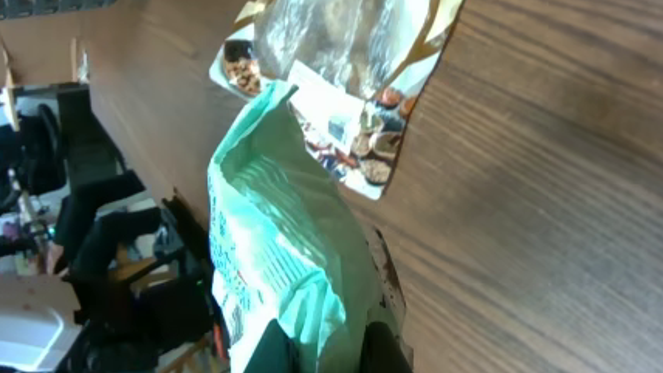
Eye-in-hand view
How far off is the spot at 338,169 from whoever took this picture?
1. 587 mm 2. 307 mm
2
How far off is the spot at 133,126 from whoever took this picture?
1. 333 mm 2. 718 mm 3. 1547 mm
2
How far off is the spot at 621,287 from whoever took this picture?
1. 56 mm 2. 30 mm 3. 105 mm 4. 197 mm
4
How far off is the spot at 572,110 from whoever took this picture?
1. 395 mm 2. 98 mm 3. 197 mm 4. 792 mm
3
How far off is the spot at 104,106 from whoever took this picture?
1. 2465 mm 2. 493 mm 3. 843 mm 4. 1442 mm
3
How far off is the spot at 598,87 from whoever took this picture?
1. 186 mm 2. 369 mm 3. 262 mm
1
